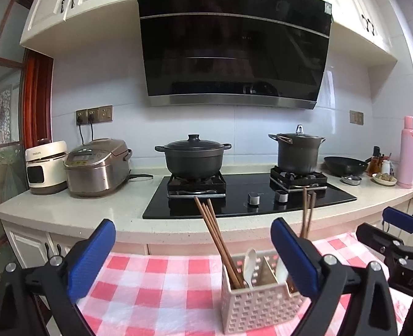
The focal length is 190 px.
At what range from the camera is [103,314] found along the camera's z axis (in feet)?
0.857

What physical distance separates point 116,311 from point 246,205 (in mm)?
484

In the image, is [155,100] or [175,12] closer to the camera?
[175,12]

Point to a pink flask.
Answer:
(407, 153)

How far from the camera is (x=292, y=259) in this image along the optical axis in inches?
3.40

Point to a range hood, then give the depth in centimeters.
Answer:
(234, 42), 69.4 centimeters

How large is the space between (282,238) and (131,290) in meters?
0.412

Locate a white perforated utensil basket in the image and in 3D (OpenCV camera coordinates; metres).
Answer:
(258, 310), at (0.087, 0.222, 0.229)

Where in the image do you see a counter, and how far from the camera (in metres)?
(71, 211), 0.531 metres

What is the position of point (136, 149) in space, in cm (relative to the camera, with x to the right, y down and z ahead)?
(-38.5, -10.1, 100.4)

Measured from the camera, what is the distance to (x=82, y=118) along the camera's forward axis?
92.9cm

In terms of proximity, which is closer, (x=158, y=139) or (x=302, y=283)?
(x=302, y=283)

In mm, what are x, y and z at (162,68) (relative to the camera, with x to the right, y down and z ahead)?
(-189, -448, 751)

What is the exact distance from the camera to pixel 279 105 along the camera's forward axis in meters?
0.923

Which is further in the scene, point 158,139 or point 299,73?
point 158,139

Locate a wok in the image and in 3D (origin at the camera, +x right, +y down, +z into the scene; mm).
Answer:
(344,165), at (778, -13, 855)

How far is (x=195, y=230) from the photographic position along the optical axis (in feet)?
1.559

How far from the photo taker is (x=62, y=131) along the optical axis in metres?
0.940

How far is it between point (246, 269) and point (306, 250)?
0.768 feet

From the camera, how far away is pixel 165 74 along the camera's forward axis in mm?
772

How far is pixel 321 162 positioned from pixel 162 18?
1.221 m

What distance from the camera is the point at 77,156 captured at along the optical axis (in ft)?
2.075

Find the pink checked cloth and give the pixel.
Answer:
[148, 303]
